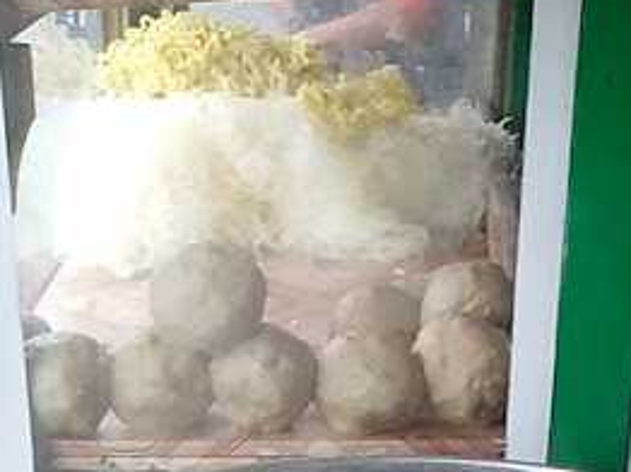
depth to the steamed noodle pile at <249, 157>: 1.29 m.
the steamed noodle pile at <249, 157> major axis length: 0.29 m.
the glass display case camera distance: 1.28 m.
